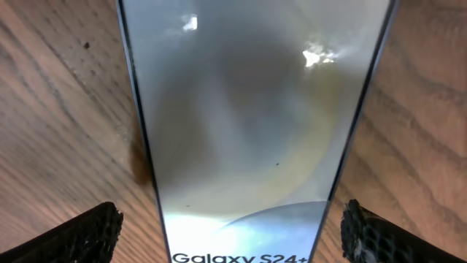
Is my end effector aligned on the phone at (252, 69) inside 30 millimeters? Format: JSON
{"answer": false}
